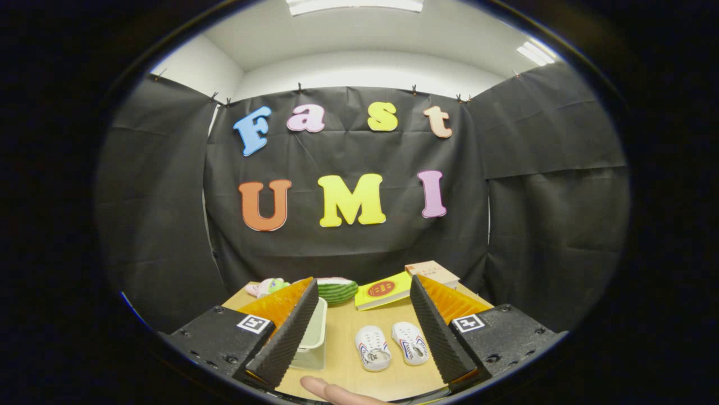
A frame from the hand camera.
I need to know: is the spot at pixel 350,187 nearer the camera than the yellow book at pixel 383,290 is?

nope

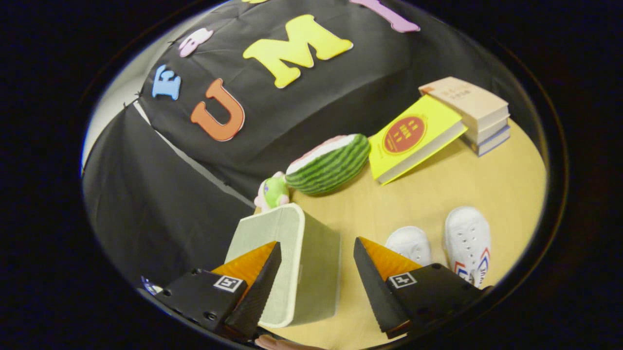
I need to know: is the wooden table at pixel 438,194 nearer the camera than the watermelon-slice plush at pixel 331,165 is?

yep

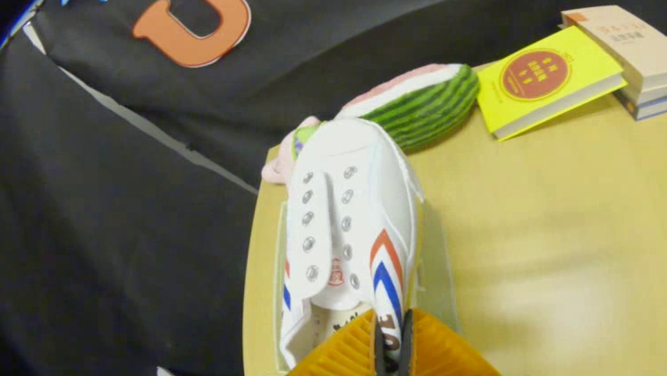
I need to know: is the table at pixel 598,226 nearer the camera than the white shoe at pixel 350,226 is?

nope

